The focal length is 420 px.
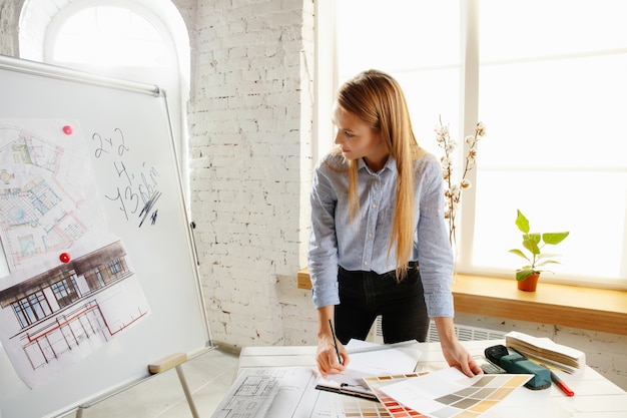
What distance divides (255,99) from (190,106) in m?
0.50

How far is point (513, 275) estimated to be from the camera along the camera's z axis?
2240 mm

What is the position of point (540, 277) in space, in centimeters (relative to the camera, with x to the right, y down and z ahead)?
(118, 36, 221)

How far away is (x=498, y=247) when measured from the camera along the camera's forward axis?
2266mm

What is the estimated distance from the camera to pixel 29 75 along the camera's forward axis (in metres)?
1.17

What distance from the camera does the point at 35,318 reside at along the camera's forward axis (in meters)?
1.08

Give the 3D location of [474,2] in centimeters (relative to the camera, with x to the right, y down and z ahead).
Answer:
(83, -106, 217)

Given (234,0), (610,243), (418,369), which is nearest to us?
(418,369)

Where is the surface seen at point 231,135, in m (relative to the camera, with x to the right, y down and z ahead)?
(-0.49, -0.44, 2.53)

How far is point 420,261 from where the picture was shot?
1.27m

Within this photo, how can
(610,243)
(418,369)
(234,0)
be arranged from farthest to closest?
1. (234,0)
2. (610,243)
3. (418,369)

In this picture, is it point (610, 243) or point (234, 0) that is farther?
point (234, 0)

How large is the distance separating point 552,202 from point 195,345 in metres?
1.83

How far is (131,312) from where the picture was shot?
132cm

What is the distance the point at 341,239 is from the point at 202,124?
1.62 metres

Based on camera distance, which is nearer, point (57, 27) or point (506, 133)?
point (506, 133)

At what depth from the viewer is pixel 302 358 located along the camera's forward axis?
3.92 feet

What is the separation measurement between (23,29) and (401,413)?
9.38 ft

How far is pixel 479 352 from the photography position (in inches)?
48.2

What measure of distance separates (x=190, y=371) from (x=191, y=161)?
128 cm

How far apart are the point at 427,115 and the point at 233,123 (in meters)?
1.12

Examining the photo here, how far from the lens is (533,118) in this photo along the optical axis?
2150 mm

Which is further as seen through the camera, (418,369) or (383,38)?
(383,38)
